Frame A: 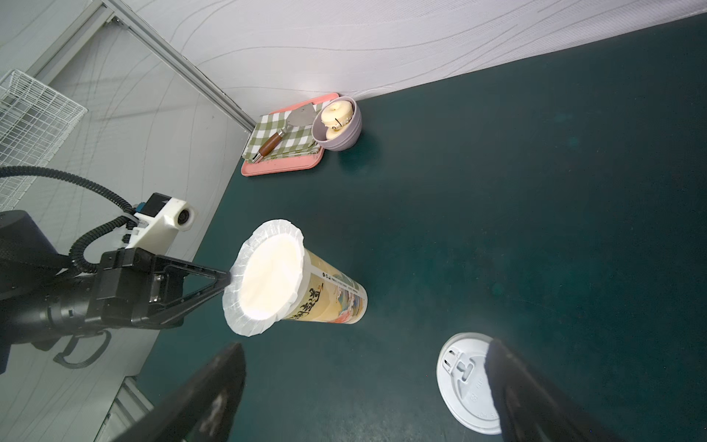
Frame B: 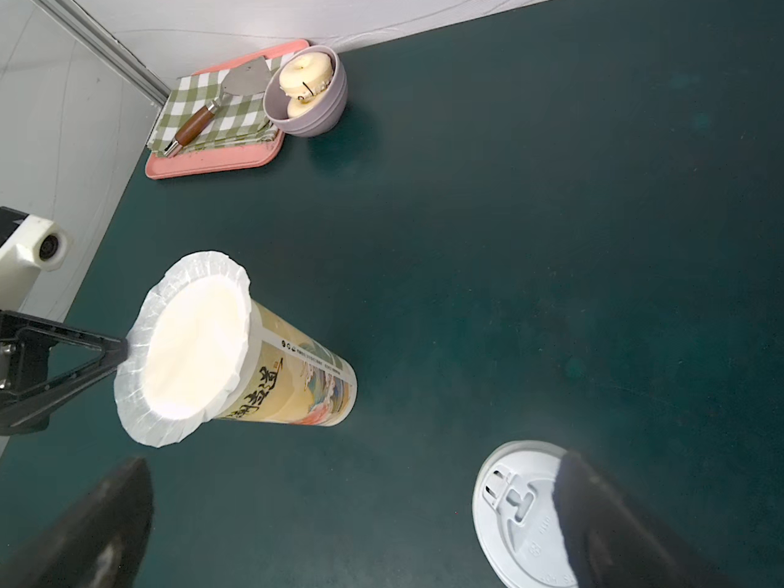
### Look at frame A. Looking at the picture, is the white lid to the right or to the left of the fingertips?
left

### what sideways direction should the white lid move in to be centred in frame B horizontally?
right

